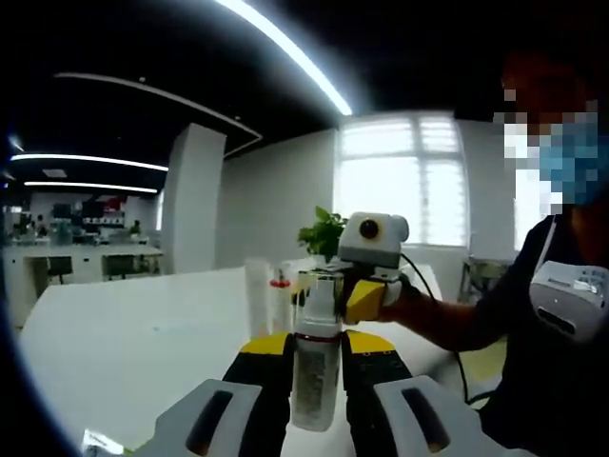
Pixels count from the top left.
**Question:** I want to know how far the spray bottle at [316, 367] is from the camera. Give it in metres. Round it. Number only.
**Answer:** 0.10

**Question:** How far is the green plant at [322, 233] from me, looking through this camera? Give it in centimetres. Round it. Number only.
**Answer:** 103

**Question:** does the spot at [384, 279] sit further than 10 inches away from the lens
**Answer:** nope

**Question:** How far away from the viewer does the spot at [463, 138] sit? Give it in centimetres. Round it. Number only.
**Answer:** 177

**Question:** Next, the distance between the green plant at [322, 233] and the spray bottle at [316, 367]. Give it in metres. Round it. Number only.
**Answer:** 0.94

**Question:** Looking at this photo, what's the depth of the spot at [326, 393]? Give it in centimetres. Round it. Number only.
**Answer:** 10

